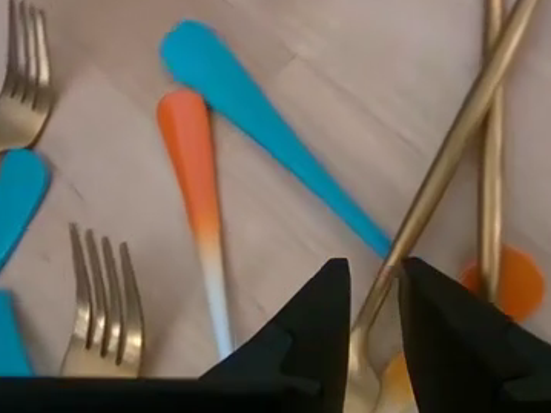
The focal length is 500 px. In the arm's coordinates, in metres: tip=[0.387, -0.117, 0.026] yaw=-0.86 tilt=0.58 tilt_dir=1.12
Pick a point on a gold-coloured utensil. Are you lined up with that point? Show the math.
Gold-coloured utensil: at (103, 355)
Where the gripper would land: (389, 277)
Gap right in the image ≈ -0.088 m
Gap up in the image ≈ -0.023 m
Image right, in the arm's axes = (cos(yaw), sin(yaw)) = (cos(-0.86), sin(-0.86)) = (0.652, -0.758)
Image up, in the arm's axes = (-sin(yaw), cos(yaw)) = (0.758, 0.652)
Move = gap right × image right + gap up × image up = -0.088 × (0.652, -0.758) + (-0.023) × (0.758, 0.652) = (-0.075, 0.052) m
Goal = tip + move = (0.387, -0.117) + (-0.075, 0.052) = (0.312, -0.065) m
Distance to move = √((-0.075)² + 0.052²) = 0.091 m
Lined up (within 0.02 m)? 0.091 ≥ 0.02, so no
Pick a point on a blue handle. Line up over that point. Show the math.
Blue handle: at (203, 63)
Where the gripper would land: (389, 277)
Gap right in the image ≈ -0.058 m
Gap up in the image ≈ 0.070 m
Image right, in the arm's axes = (cos(yaw), sin(yaw)) = (cos(-0.86), sin(-0.86)) = (0.652, -0.758)
Image up, in the arm's axes = (-sin(yaw), cos(yaw)) = (0.758, 0.652)
Move = gap right × image right + gap up × image up = -0.058 × (0.652, -0.758) + 0.070 × (0.758, 0.652) = (0.015, 0.090) m
Goal = tip + move = (0.387, -0.117) + (0.015, 0.090) = (0.402, -0.027) m
Distance to move = √(0.015² + 0.090²) = 0.091 m
Lined up before the move (within 0.02 m)? 0.091 ≥ 0.02, so no
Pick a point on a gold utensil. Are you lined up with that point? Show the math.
Gold utensil: at (16, 118)
Where the gripper would land: (389, 277)
Gap right in the image ≈ -0.133 m
Gap up in the image ≈ 0.057 m
Image right, in the arm's axes = (cos(yaw), sin(yaw)) = (cos(-0.86), sin(-0.86)) = (0.652, -0.758)
Image up, in the arm's axes = (-sin(yaw), cos(yaw)) = (0.758, 0.652)
Move = gap right × image right + gap up × image up = -0.133 × (0.652, -0.758) + 0.057 × (0.758, 0.652) = (-0.044, 0.138) m
Goal = tip + move = (0.387, -0.117) + (-0.044, 0.138) = (0.343, 0.021) m
Distance to move = √((-0.044)² + 0.138²) = 0.145 m
Lined up (within 0.02 m)? 0.145 ≥ 0.02, so no
